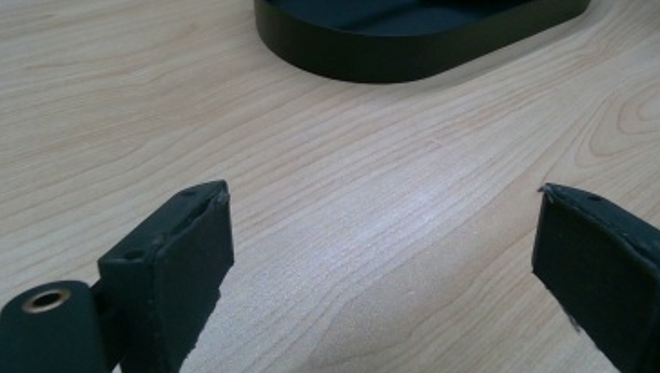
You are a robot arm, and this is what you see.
I'm trying to tell which is farther from the camera, the tray at (396, 49) or the point at (80, 234).
The tray at (396, 49).
Looking at this photo, what's the depth of the point at (194, 314)? In centimetres, please. Roughly is fine.
~8 centimetres.
how far away is the point at (338, 89) from the camera in this shot
In centimetres, please. Roughly is fine.
~23 centimetres.
Please tell me the depth of the point at (155, 24) as seen from the camera. In centimetres, please. Roughly is fine.
~26 centimetres.
